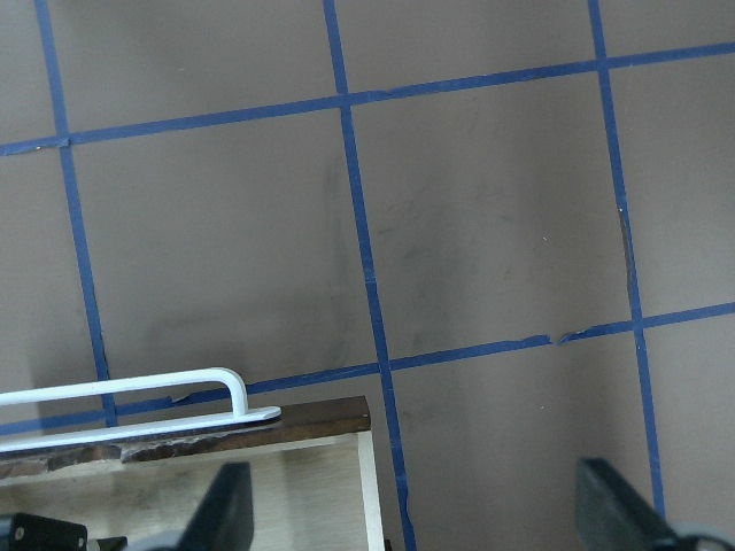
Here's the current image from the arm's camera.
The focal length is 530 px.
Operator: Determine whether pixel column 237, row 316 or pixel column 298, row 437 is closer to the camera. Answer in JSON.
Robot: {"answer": "pixel column 298, row 437"}
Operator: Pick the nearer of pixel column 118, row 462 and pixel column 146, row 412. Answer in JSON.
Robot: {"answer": "pixel column 118, row 462"}
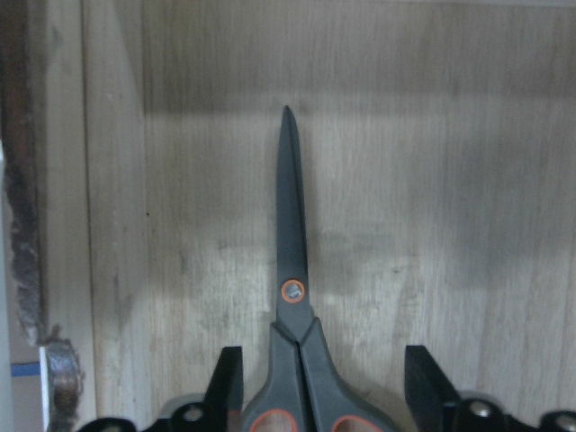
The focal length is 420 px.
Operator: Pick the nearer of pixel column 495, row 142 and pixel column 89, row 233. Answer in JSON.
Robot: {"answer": "pixel column 89, row 233"}
